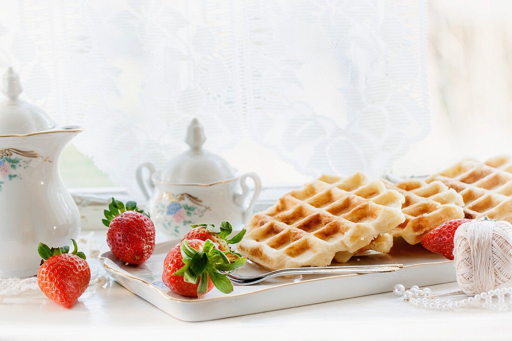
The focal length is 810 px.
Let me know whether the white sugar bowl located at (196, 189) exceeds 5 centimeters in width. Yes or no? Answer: Yes.
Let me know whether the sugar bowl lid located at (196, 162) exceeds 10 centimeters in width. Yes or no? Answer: No.
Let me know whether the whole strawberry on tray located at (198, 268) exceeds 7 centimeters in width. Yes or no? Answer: No.
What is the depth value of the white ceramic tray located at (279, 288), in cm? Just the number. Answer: 59.3
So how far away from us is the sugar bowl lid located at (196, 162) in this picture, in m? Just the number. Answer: 0.743
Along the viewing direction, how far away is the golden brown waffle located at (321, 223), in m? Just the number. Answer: 0.679
